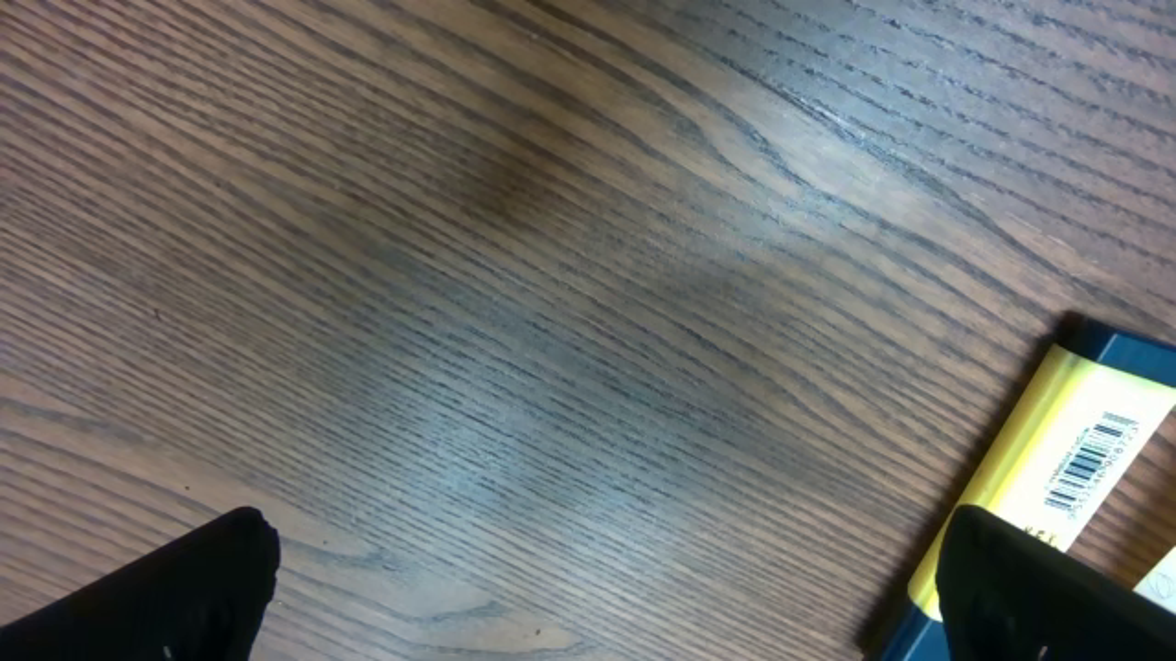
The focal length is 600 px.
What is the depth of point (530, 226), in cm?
14.3
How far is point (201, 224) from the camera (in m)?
0.151
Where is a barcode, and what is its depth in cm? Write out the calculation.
Position in the image: (1096, 450)
Edges: (1058, 508), (1120, 415)
Size in pixels = √((1120 - 1058)² + (508 - 415)²) = 112 px
Real size ≈ 2.5 cm
Depth = focal length × real size / size in pixels = 600 × 2.5 / 112 = 13.4 cm
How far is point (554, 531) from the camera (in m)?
0.174
